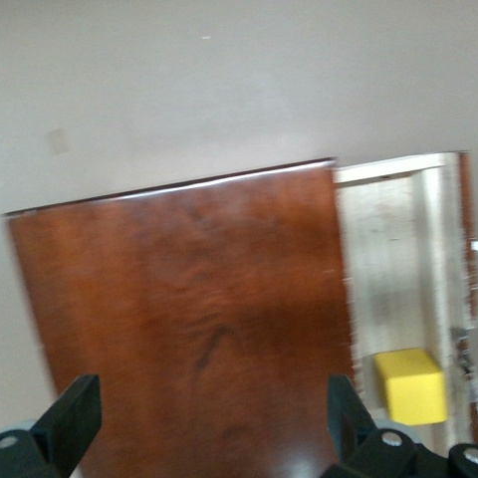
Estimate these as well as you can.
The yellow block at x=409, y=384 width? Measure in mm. ~55 millimetres
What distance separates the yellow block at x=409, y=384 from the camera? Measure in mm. ~338 millimetres
